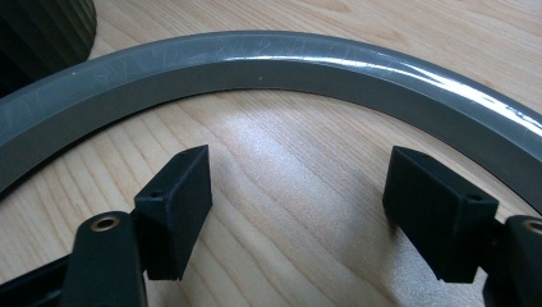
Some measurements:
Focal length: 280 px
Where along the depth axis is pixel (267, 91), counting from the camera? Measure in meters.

0.133m

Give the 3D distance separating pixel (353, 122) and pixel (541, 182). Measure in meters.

0.069m

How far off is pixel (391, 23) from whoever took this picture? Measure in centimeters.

15.6cm

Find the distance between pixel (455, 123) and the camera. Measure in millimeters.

109mm

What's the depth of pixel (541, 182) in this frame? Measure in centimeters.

9.8cm

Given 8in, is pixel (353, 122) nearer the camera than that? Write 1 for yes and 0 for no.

1

